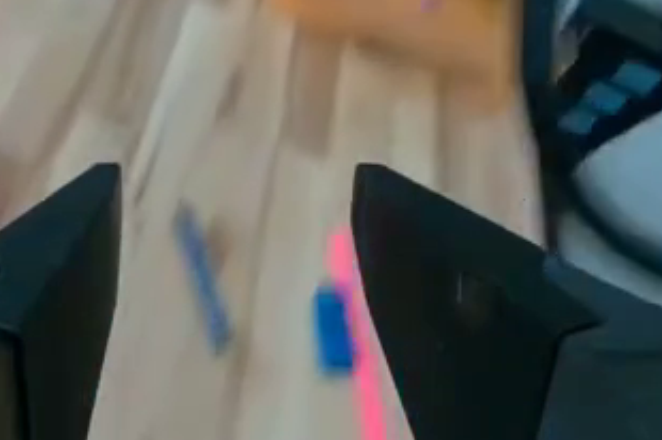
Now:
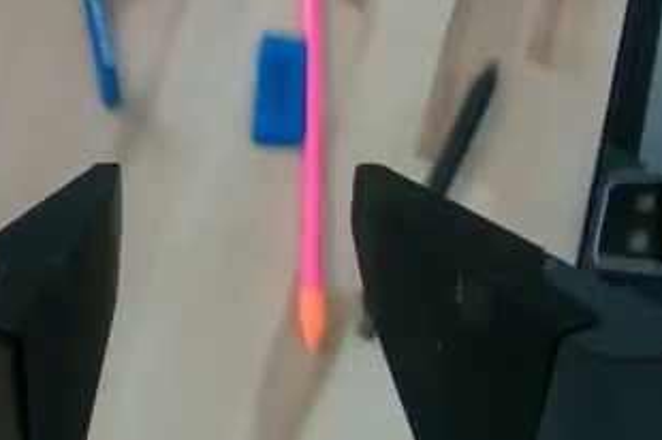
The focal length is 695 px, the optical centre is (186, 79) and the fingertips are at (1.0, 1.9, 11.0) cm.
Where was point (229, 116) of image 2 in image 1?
[302, 351]
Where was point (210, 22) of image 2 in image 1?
[277, 280]
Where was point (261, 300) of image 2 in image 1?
out of view
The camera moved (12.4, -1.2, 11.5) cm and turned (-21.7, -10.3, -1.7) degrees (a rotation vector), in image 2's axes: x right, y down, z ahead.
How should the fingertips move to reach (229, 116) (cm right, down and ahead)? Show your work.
In image 1: (302, 351)
Lens distortion: small
Without the rotation = (302, 351) rotated by (21.7, 10.3, 1.7) degrees = (419, 85)
Disparity in x = 419 - 229 = 190 px
Pixels from centre = 419 - 186 = 233 px
Depth = (focal length * move right - pixels from centre * move ahead) / disparity = (695 * 12.4 - 233 * 11.5) / 190 = (8618 - 2679.5) / 190 = 5938.5 / 190 = 31.3 cm
Right of the camera = (x - centre x) * depth / focal length = (229 - 186) * 31.3 / 695 = 1.9 cm
Down from the camera = (y - centre y) * depth / focal length = (116 - 79) * 31.3 / 695 = 1.7 cm
From the fingertips = (right, down, depth) - fingertips = (1.9, 1.7, 31.3) - (1.0, 1.9, 11.0) = (0.9, -0.2, 20.3) cm
If I closed now, would that point be between the fingertips? no
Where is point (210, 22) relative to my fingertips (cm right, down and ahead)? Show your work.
In image 1: (277, 280)
Lens distortion: small
Without the rotation = (277, 280) rotated by (21.7, 10.3, 1.7) degrees = (402, 18)
Disparity in x = 402 - 210 = 192 px
Pixels from centre = 402 - 186 = 216 px
Depth = (focal length * move right - pixels from centre * move ahead) / disparity = (695 * 12.4 - 216 * 11.5) / 192 = (8618 - 2484) / 192 = 6134 / 192 = 31.9 cm
Right of the camera = (x - centre x) * depth / focal length = (210 - 186) * 31.9 / 695 = 1.1 cm
Down from the camera = (y - centre y) * depth / focal length = (22 - 79) * 31.9 / 695 = -2.6 cm
From the fingertips = (right, down, depth) - fingertips = (1.1, -2.6, 31.9) - (1.0, 1.9, 11.0) = (0.1, -4.5, 20.9) cm
If I closed now, would that point be between the fingertips? no
